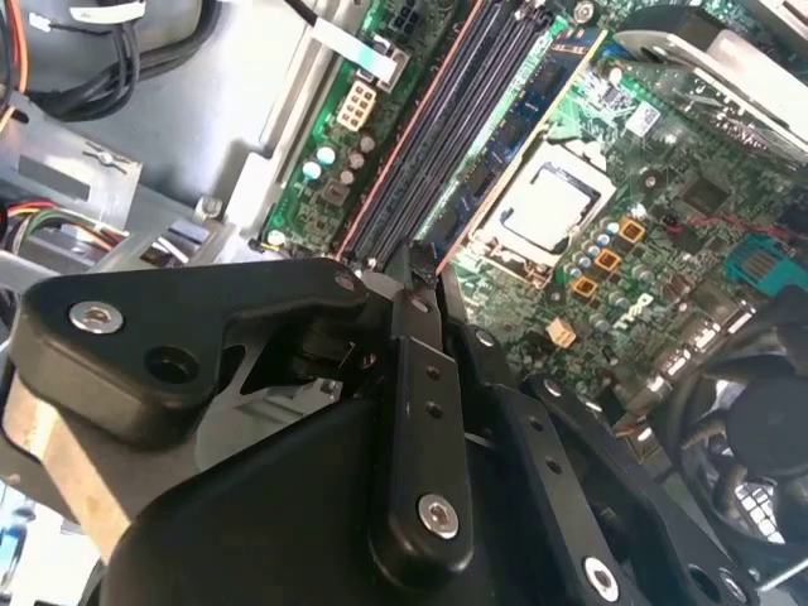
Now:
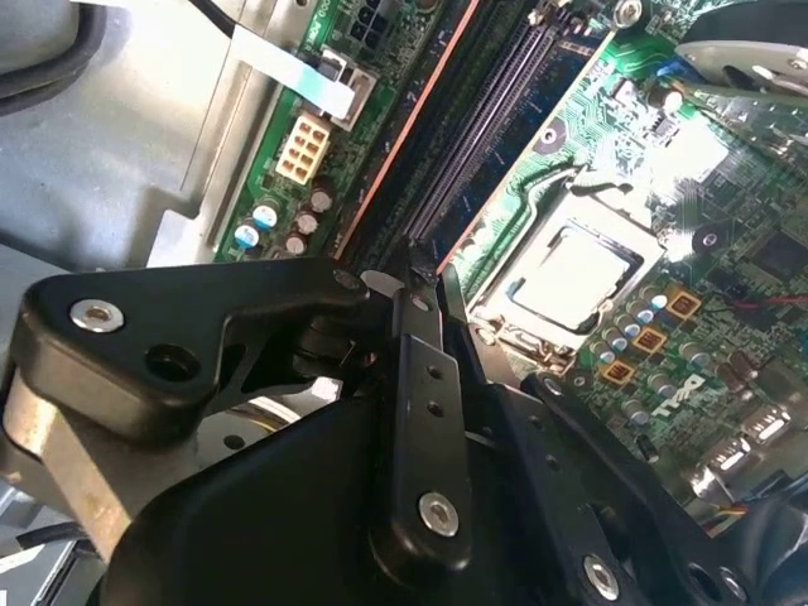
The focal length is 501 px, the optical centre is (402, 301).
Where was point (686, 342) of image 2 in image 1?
[636, 265]
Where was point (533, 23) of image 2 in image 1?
[518, 19]
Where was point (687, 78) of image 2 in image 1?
[623, 58]
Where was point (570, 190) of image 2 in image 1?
[545, 140]
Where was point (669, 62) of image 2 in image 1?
[611, 46]
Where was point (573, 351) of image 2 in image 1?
[550, 269]
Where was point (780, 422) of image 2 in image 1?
[712, 332]
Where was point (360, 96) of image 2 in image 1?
[398, 68]
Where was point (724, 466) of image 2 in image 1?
[670, 371]
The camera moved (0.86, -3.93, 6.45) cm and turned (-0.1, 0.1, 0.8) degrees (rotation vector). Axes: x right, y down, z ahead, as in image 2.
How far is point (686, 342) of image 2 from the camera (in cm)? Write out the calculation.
In image 1: (636, 265)
Lens distortion: small
Without the rotation = (636, 265) rotated by (0.1, -0.1, -0.8) degrees = (634, 261)
Parallax in y = 261 - 342 = -81 px
Pixels from centre = 261 - 301 = -40 px
Depth = (focal length × move down - pixels from centre × move ahead) / parallax = (501 × (-3.93) - (-40) × 6.45) / (-81) = (-1968.93 - (-258)) / (-81) = -1710.93 / (-81) = 21.1 cm
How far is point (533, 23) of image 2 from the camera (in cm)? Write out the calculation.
In image 1: (518, 19)
Lens distortion: small
Without the rotation = (518, 19) rotated by (0.1, -0.1, -0.8) degrees = (513, 16)
Parallax in x = 513 - 533 = -20 px
Pixels from centre = 513 - 402 = 111 px
Depth = (focal length × move right - pixels from centre × move ahead) / parallax = (501 × 0.86 - 111 × 6.45) / (-20) = (430.86 - 715.95) / (-20) = -285.09 / (-20) = 14.3 cm
